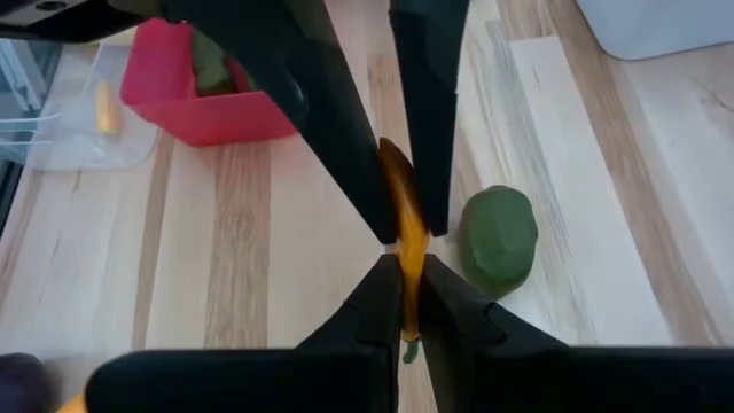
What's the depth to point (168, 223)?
11.8 in.
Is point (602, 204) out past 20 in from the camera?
No.
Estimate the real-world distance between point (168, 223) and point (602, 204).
13.2 in.
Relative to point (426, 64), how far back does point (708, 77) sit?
9.0 in.
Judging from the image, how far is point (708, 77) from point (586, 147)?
4.9 in.
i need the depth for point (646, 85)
12.2 in.
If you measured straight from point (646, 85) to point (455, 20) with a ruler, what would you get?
12.8 in.
